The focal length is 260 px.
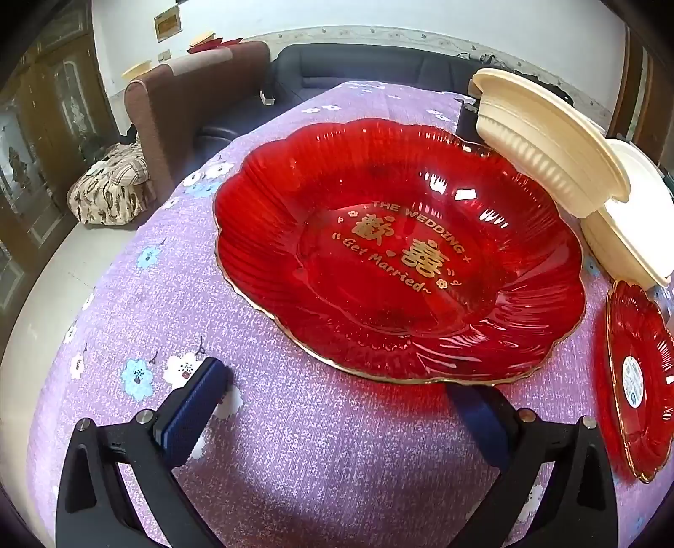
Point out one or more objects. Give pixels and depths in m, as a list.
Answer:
- large red plate (400, 261): 0.149 m

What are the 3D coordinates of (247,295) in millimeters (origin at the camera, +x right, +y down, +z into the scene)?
(-30, 4, 83)

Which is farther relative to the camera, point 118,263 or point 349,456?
point 118,263

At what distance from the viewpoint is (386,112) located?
0.321 m

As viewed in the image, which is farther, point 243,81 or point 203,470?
point 243,81

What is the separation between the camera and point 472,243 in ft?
0.521

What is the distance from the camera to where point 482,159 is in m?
0.149

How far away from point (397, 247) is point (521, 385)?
0.110m

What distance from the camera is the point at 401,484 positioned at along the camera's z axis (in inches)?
3.22

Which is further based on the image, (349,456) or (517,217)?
(517,217)

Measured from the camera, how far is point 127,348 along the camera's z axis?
107 millimetres

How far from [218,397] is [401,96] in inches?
21.24

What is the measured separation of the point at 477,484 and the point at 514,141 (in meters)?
0.186

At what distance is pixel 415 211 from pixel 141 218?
1.771 m

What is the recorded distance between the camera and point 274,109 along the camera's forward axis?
3.593 feet

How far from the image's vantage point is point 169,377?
0.342 ft

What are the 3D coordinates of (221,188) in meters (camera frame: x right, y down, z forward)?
(-0.060, -0.050, 0.120)

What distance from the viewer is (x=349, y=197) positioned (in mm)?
180
